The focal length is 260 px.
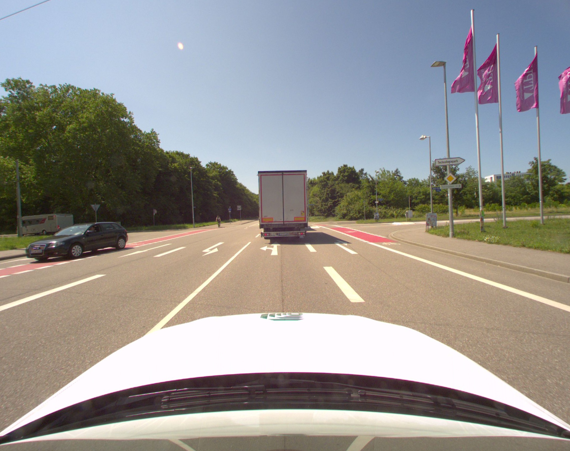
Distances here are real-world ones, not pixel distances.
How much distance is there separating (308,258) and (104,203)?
135 ft

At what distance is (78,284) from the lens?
5.71m

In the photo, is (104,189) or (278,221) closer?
(278,221)

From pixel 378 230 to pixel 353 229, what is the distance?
7.79ft

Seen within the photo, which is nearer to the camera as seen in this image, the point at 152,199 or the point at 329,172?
the point at 152,199

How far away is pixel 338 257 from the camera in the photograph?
905cm

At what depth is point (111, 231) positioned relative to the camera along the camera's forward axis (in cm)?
1312

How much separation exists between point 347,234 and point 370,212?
26.0 meters

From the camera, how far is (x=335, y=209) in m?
48.3

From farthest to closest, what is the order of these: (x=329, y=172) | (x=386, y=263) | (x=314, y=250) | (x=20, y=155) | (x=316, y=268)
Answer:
1. (x=329, y=172)
2. (x=20, y=155)
3. (x=314, y=250)
4. (x=386, y=263)
5. (x=316, y=268)

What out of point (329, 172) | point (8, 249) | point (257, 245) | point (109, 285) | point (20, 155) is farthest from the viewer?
point (329, 172)

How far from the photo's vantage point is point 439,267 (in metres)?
7.30

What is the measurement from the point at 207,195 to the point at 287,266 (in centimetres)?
6126

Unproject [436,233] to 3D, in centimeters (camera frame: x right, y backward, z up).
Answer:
(845, -1478, -42)

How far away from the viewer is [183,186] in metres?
51.2

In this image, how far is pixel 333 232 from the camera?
2011 centimetres

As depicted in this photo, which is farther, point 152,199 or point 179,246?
point 152,199

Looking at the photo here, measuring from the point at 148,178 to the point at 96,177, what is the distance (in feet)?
33.0

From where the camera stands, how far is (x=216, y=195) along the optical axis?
67273 mm

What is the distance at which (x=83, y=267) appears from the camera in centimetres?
801

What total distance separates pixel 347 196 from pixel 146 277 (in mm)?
45516

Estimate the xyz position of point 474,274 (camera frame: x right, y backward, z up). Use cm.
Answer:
(453, -642, -115)

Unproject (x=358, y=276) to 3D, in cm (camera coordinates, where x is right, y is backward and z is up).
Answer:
(174, -631, -120)
